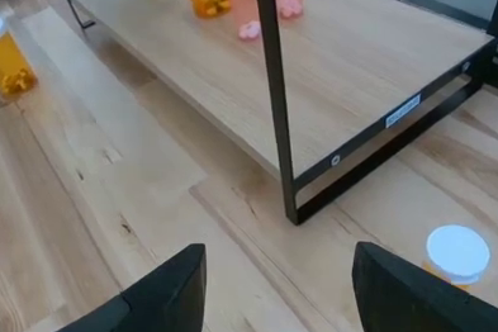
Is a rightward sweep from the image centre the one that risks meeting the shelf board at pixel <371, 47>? Yes
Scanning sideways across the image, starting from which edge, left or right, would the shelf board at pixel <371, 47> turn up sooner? Right
